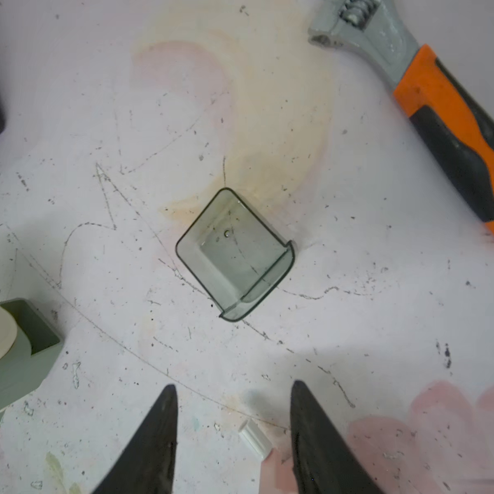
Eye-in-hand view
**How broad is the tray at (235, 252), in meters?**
I'd put it at 0.068 m.

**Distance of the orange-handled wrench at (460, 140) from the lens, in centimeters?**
Close to 13.3 cm.

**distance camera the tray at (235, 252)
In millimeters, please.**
Roughly 183 mm from the viewpoint.

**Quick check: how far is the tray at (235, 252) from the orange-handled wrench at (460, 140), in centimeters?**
My estimate is 12.9 cm.

